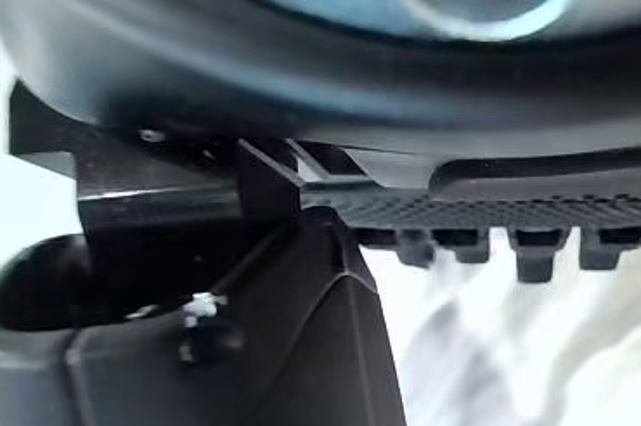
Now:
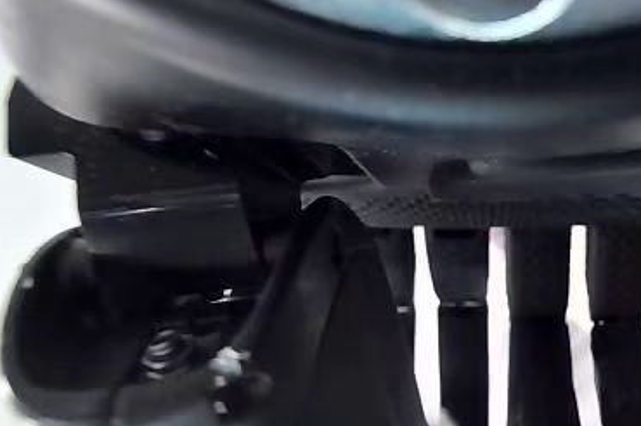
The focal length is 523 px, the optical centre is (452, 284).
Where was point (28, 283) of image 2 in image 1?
on the gripper
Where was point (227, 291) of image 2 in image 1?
moved
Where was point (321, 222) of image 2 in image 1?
on the gripper
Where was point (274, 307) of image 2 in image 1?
on the gripper
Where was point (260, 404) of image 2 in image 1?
on the gripper
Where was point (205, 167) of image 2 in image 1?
on the gripper
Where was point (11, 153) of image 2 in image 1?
on the gripper
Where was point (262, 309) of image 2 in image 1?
on the gripper
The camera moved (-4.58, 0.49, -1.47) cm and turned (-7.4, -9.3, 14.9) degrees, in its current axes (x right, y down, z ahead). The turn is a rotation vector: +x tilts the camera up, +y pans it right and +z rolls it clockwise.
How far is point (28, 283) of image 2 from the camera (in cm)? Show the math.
Match in image 1: it moves with the camera, so can't triangulate
Estimated depth ≈ 5.7 cm
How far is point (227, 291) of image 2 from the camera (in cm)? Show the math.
Match in image 1: it moved, so can't triangulate
Estimated depth ≈ 5.7 cm
